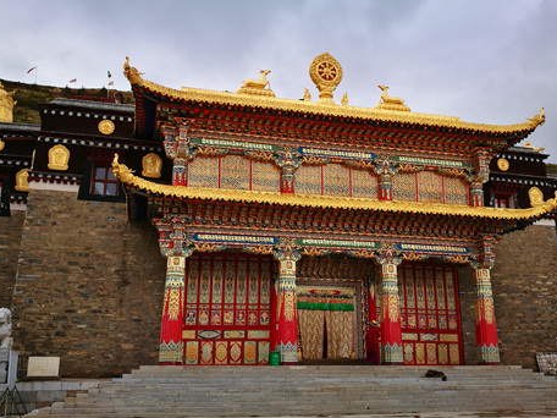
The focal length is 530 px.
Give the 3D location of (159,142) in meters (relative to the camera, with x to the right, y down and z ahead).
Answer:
(-4.41, -2.47, 19.99)

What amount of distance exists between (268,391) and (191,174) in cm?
799

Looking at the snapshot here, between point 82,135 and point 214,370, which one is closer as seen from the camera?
point 214,370

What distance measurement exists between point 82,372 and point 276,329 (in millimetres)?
6378

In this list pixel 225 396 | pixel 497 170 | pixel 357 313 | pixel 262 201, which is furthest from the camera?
pixel 497 170

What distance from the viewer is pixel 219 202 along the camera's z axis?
52.7 ft

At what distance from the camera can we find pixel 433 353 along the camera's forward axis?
18773mm

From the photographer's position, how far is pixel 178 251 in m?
16.3

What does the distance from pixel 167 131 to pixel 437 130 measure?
9464 mm

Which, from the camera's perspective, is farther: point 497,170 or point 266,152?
point 497,170

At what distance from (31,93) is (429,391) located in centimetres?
7243

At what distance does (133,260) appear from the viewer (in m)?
18.6

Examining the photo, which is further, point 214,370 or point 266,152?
point 266,152

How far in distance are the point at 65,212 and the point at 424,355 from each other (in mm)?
13565

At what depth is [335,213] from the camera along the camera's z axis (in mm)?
17060

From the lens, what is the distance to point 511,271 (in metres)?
21.2

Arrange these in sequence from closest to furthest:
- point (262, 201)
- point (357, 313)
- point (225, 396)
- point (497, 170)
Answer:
point (225, 396) → point (262, 201) → point (357, 313) → point (497, 170)

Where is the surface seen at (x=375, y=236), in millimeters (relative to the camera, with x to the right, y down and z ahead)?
(3282, 926, 17823)

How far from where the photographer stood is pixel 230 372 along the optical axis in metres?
14.2

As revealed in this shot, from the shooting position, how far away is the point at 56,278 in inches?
712

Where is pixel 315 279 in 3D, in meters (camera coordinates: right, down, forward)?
(1.36, 2.55, 19.28)

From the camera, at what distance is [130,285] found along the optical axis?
60.3ft

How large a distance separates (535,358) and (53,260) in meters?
18.2
